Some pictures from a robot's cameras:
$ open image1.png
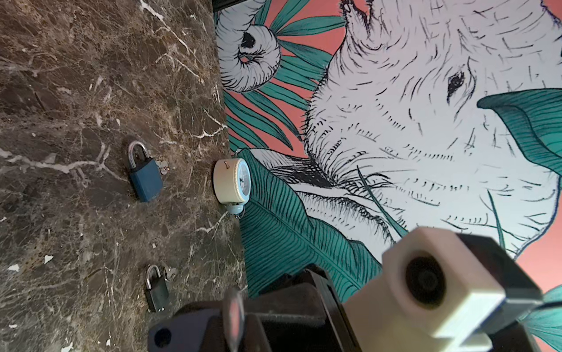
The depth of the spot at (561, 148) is 25 inches.
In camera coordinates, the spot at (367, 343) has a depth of 7 inches.
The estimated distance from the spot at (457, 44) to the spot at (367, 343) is 26 inches.
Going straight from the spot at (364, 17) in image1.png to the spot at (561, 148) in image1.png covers 17 inches.
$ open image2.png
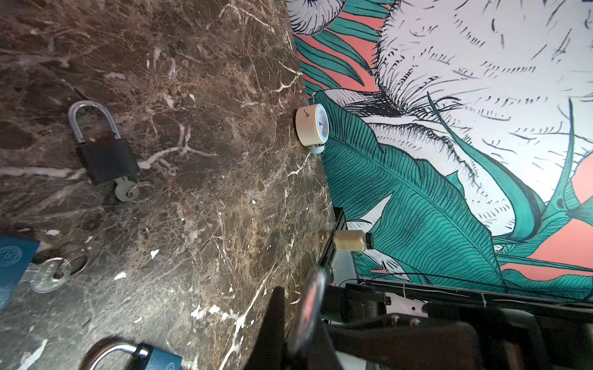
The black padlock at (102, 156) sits 6 inches from the camera.
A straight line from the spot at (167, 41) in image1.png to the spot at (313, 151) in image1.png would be 16 inches long.
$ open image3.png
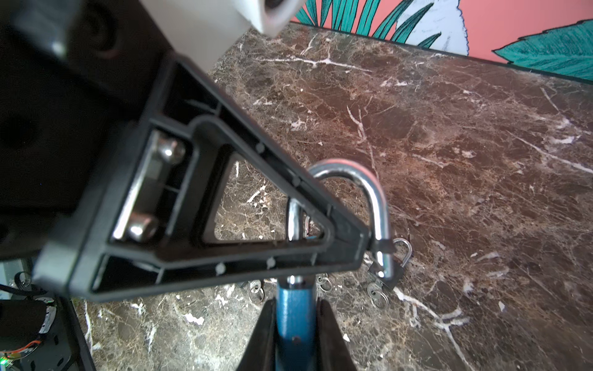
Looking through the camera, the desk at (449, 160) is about 11 inches away.
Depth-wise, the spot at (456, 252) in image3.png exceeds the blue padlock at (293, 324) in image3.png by 7 inches.
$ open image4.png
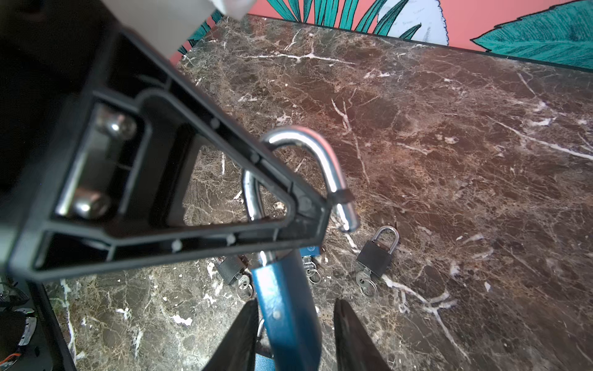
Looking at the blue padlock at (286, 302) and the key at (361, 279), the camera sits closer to the blue padlock.
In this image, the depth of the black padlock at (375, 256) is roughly 10 inches.
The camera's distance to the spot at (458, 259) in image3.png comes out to 10 inches.
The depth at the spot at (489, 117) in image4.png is 11 inches.
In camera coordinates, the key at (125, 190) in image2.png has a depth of 7 inches.
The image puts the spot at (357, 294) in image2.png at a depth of 15 inches.
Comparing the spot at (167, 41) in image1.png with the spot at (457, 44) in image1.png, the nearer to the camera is the spot at (167, 41) in image1.png.
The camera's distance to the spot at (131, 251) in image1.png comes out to 13 inches.
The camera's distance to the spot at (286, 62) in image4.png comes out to 18 inches.
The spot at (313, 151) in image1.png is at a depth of 29 inches.
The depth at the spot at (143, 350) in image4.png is 11 inches.
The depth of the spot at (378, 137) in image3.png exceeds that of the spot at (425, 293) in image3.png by 4 inches.
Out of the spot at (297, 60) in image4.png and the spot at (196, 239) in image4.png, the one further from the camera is the spot at (297, 60) in image4.png.
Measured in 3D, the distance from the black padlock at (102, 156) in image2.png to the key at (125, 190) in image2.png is 1 inch.
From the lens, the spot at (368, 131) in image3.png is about 13 inches away.
